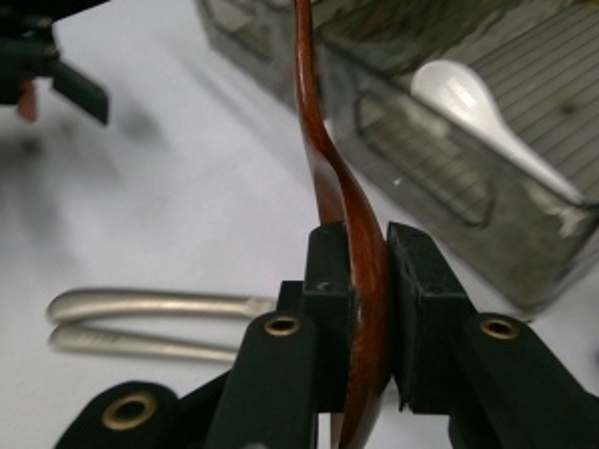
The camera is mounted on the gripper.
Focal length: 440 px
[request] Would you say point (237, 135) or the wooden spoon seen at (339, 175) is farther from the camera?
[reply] Point (237, 135).
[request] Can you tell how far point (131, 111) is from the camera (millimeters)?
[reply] 332 millimeters.
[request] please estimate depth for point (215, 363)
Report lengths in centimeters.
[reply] 19.8 centimeters.
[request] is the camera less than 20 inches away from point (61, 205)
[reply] Yes.
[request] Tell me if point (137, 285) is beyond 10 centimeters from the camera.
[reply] Yes.
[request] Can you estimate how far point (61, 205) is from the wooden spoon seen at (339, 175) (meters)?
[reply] 0.238 meters.
